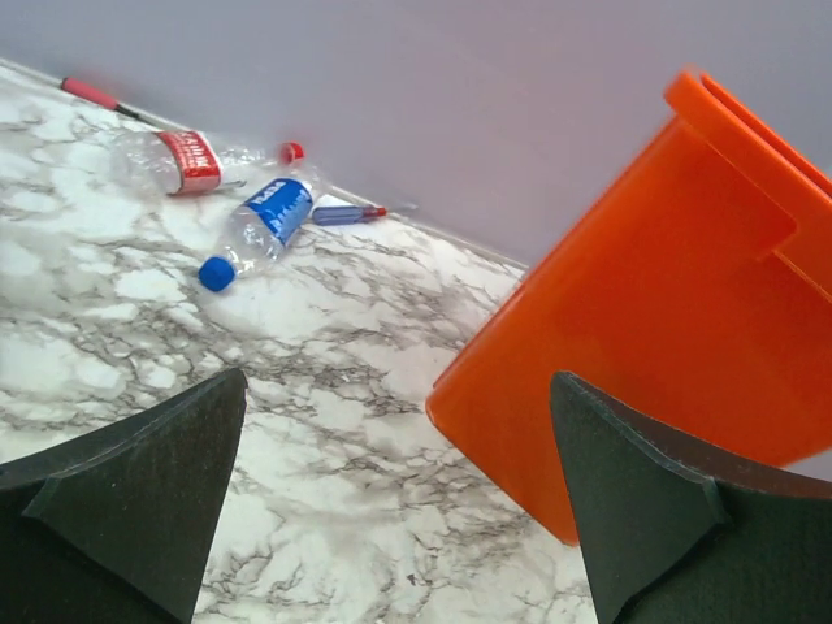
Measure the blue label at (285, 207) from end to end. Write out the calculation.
Real size: about 5.5 cm
Opposite edges: (265, 187), (301, 223)
Size in the image = sqrt((301 - 265)^2 + (223 - 187)^2) = 51 px
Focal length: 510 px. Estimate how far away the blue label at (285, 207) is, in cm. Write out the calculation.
Depth = focal length * real size / size in the image = 510 * 5.5 / 51 = 55.0 cm
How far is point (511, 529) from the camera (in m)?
0.51
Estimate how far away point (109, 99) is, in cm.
59.2
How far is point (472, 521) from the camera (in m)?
0.49
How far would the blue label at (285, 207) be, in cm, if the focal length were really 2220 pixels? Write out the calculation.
Depth = focal length * real size / size in the image = 2220 * 5.5 / 51 = 239.4 cm
